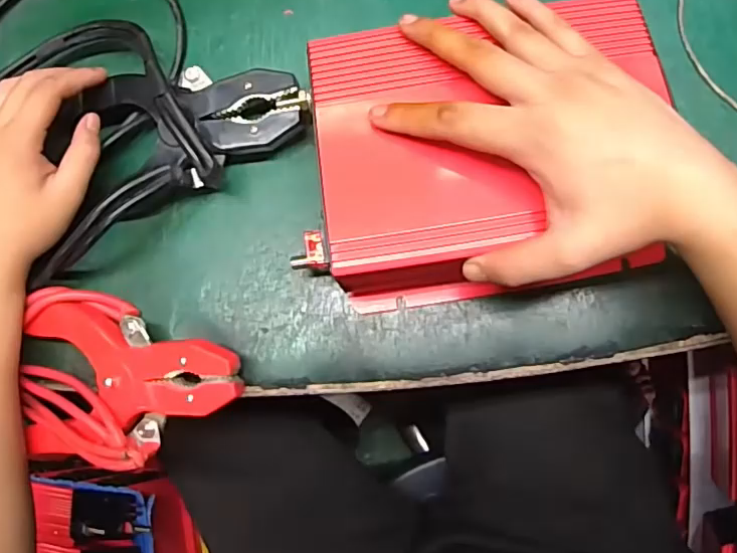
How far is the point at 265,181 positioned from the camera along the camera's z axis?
1.310 feet

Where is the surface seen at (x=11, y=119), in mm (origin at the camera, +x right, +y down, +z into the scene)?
(-225, -91, 334)

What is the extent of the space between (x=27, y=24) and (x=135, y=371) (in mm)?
324

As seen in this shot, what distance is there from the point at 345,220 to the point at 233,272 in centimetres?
11.2

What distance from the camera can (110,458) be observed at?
1.135 ft

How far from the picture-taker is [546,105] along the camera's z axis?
0.28 m

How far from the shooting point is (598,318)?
0.36 metres

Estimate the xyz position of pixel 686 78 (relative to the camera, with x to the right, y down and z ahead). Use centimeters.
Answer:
(22.5, -12.9, 37.6)

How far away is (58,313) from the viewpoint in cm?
37.5

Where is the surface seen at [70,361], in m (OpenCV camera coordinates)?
(-0.202, 0.065, 0.390)

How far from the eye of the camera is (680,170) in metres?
0.26

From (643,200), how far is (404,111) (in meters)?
0.13

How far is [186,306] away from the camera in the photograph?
0.40m

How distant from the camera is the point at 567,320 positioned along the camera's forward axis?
368 mm

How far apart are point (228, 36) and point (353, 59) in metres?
0.13

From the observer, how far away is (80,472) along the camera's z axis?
73.6 centimetres
